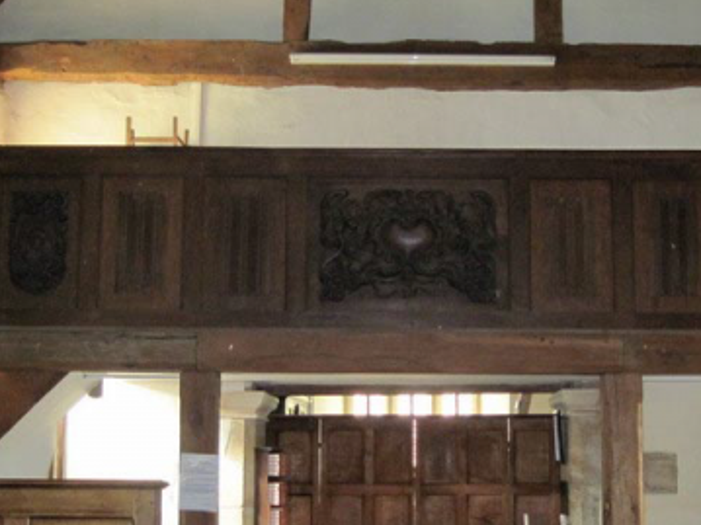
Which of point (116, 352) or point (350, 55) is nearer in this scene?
point (116, 352)

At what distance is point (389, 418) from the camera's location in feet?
37.9

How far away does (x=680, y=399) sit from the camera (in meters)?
10.1

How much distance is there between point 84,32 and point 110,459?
11.3 ft

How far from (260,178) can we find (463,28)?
92.5 inches

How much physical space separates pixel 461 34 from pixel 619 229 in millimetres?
2300

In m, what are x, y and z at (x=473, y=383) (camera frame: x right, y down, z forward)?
(1.04, 1.03, 10.71)

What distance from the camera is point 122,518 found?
576 cm

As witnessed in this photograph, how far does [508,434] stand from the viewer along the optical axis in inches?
450

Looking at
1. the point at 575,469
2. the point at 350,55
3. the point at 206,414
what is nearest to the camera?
the point at 206,414

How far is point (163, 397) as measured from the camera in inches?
402

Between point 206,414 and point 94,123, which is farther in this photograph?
point 94,123

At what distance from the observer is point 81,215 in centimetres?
730

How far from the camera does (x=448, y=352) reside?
7.11 meters

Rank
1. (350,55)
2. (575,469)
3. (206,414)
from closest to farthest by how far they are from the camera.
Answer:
(206,414) → (350,55) → (575,469)

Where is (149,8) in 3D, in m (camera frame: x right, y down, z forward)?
(-1.43, -1.80, 9.08)

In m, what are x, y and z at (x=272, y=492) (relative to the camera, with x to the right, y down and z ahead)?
(-0.69, 2.02, 11.09)

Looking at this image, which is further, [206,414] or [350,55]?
[350,55]

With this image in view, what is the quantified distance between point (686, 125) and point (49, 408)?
5003mm

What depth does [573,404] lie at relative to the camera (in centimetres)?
1048

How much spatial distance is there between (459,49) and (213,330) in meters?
2.85

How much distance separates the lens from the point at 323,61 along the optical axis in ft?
28.5

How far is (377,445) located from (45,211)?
16.7 feet
